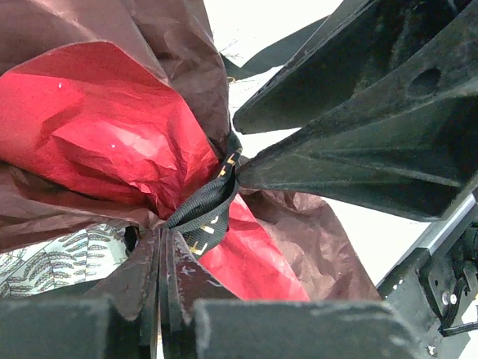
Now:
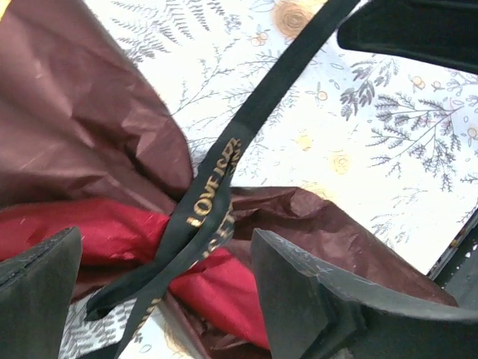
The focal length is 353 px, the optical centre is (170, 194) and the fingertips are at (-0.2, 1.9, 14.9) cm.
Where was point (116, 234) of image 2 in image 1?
[155, 154]
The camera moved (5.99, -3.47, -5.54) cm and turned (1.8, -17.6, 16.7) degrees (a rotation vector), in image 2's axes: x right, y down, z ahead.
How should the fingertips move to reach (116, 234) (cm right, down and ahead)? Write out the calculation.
In image 1: (155, 154)
Lens distortion: small
With the camera's turn undone = (155, 154) rotated by (-1.8, 17.6, -16.7) degrees = (254, 154)
Disparity in x = 254 - 116 = 138 px
Pixels from centre = 254 - 170 = 84 px
Depth = (focal length * move right - pixels from centre * move ahead) / disparity = (353 * 5.99 - 84 * (-5.54)) / 138 = (2114.47 - (-465.36)) / 138 = 2579.83 / 138 = 18.7 cm
Right of the camera = (x - centre x) * depth / focal length = (116 - 170) * 18.7 / 353 = -2.9 cm
Down from the camera = (y - centre y) * depth / focal length = (234 - 194) * 18.7 / 353 = 2.1 cm
Offset = (right, down, depth) - fingertips = (-2.9, 2.1, 18.7) - (-0.2, 1.9, 14.9) = (-2.7, 0.2, 3.8) cm
If I closed now, would that point be between the fingertips? no
